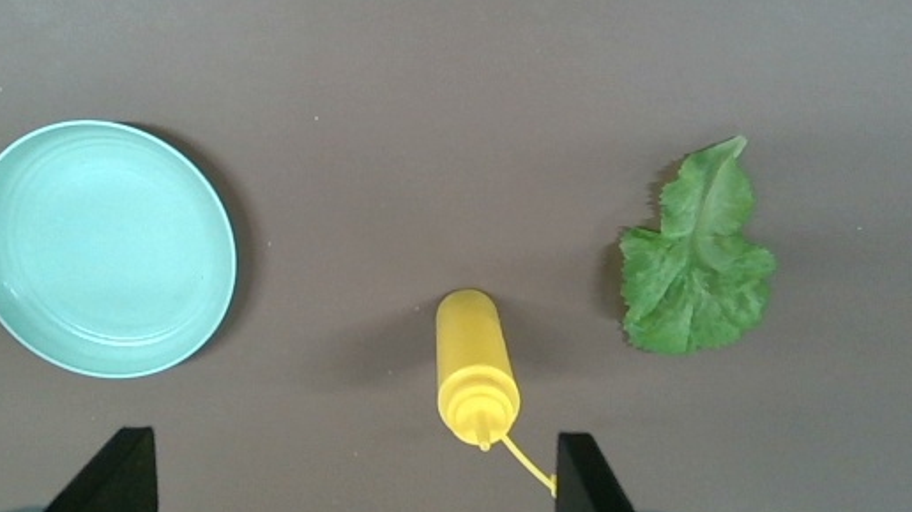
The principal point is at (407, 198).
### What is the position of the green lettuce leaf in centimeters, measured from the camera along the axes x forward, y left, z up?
50.9, -21.5, -6.0

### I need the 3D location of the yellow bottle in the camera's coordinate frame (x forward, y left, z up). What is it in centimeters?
37.9, -4.0, -11.2

